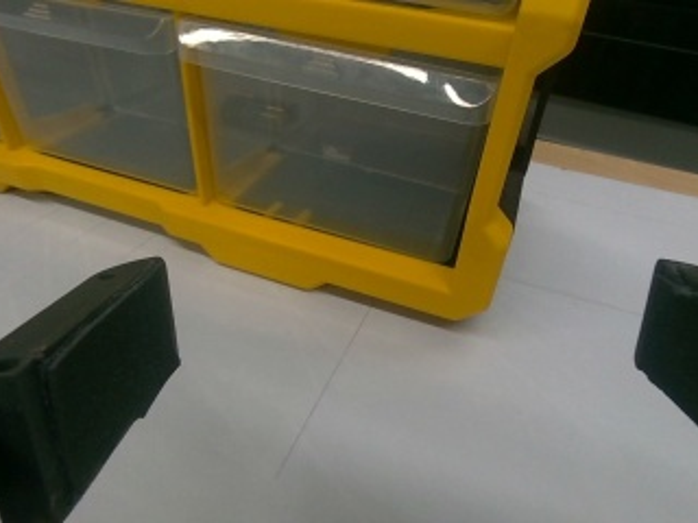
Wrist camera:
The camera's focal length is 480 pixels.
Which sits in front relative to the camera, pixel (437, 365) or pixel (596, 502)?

pixel (596, 502)

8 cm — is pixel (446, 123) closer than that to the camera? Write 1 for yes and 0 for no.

0

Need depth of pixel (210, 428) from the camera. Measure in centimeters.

16.2 cm

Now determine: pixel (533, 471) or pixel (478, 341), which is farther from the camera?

pixel (478, 341)

